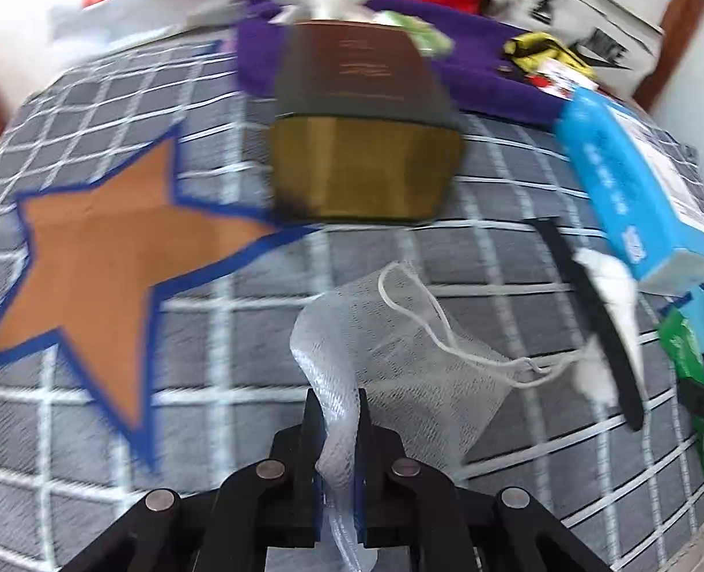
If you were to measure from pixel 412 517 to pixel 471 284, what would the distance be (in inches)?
4.74

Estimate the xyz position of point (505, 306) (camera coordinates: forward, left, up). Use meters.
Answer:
(0.160, -0.074, -0.009)

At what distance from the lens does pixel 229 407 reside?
11.8cm

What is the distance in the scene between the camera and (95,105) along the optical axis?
20.5cm

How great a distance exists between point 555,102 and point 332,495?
308mm

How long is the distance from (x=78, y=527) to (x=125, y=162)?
7.74 inches

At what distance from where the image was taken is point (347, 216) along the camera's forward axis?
169 mm

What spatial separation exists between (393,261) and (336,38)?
0.404 ft

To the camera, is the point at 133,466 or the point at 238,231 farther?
the point at 238,231

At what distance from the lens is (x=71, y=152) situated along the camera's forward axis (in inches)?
6.93

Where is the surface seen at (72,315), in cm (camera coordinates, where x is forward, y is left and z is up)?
(12.5, 12.8, -1.1)

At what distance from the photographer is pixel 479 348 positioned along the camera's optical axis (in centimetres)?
14.6

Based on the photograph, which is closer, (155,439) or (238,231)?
(155,439)

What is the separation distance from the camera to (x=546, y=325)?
0.158 m

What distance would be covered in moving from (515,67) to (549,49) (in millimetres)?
60

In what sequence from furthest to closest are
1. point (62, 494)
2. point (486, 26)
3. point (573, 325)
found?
point (486, 26) → point (573, 325) → point (62, 494)

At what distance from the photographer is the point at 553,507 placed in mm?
115

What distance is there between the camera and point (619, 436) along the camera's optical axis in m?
0.133

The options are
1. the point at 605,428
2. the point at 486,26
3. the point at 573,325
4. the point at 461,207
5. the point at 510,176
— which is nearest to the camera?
the point at 605,428

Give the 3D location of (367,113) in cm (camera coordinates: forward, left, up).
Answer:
(11.9, -0.6, 6.3)

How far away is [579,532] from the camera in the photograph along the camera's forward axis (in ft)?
0.356
